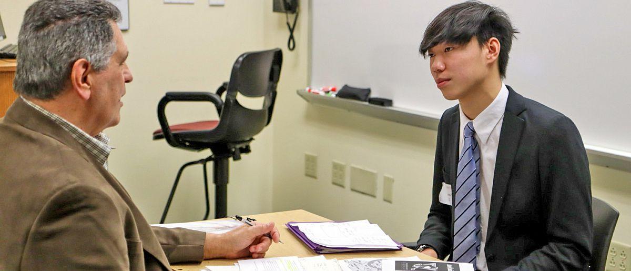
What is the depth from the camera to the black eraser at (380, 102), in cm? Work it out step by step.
Edges: (367, 100), (393, 103)
Physical size across the line of sight ≈ 12.5 cm
Size in pixels = √((393 − 367)² + (103 − 100)²) = 26 px
Focal length ≈ 640 px
Depth = focal length × physical size / size in pixels = 640 × 12.5 / 26 = 307.7 cm
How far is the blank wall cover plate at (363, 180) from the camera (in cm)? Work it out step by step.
Edges: (351, 166), (375, 197)
Physical size across the line of sight ≈ 21.2 cm
Size in pixels = √((375 − 351)² + (197 − 166)²) = 39 px
Depth = focal length × physical size / size in pixels = 640 × 21.2 / 39 = 347.9 cm
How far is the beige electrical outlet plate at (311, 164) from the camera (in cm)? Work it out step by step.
Edges: (311, 154), (310, 177)
Physical size across the line of sight ≈ 14.1 cm
Size in pixels = √((311 − 310)² + (177 − 154)²) = 23 px
Depth = focal length × physical size / size in pixels = 640 × 14.1 / 23 = 392.3 cm
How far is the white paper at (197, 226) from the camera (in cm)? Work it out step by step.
Edges: (151, 226), (233, 219)
Physical size across the line of sight ≈ 21.5 cm
Size in pixels = √((233 − 151)² + (226 − 219)²) = 82 px
Depth = focal length × physical size / size in pixels = 640 × 21.5 / 82 = 167.8 cm
